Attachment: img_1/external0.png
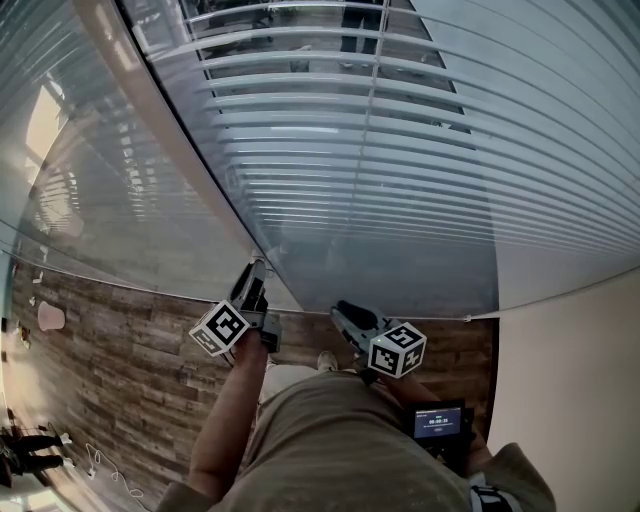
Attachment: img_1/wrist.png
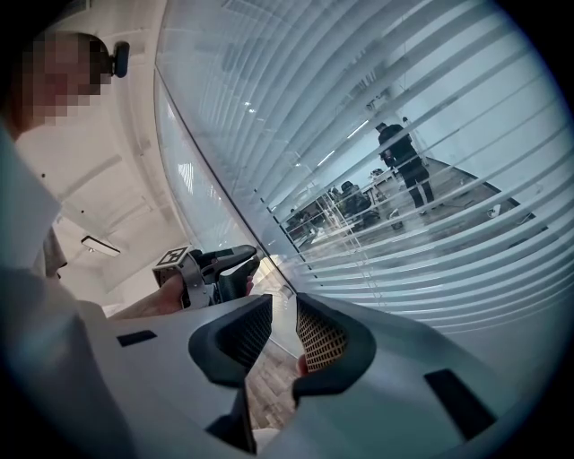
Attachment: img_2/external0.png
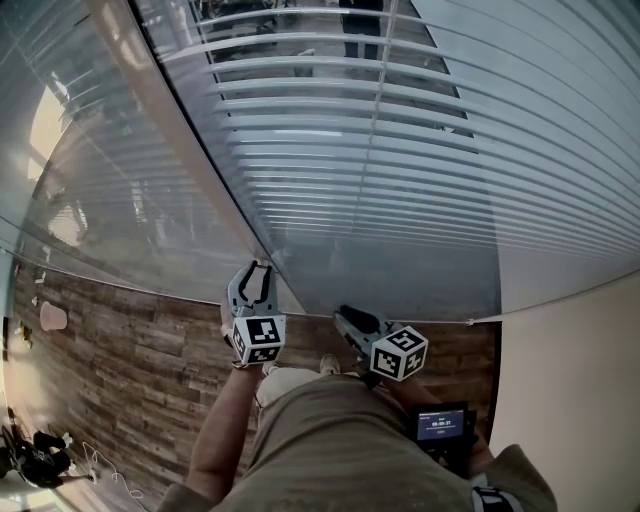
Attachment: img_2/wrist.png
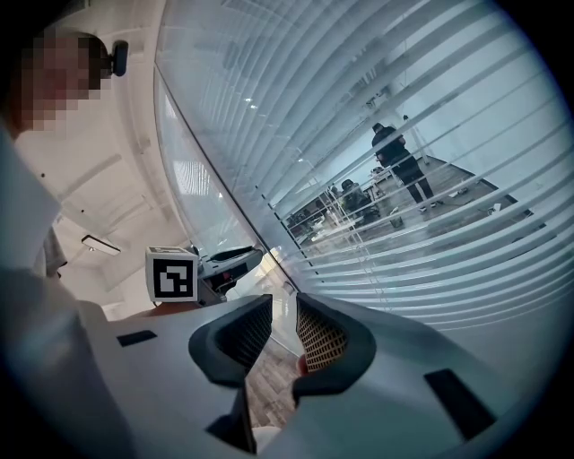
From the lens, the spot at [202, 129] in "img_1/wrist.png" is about 10.2 inches away.
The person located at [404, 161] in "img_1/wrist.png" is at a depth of 3.4 inches.
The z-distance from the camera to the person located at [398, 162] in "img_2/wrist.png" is 3.6 inches.
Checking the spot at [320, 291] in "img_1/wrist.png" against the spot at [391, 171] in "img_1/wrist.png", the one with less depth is the spot at [391, 171] in "img_1/wrist.png".
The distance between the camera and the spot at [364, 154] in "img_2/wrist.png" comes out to 4.3 inches.
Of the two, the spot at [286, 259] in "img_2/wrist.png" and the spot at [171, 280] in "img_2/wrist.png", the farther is the spot at [286, 259] in "img_2/wrist.png".
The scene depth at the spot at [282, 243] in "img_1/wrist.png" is 10.2 inches.
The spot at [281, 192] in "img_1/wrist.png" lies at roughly 7.9 inches from the camera.
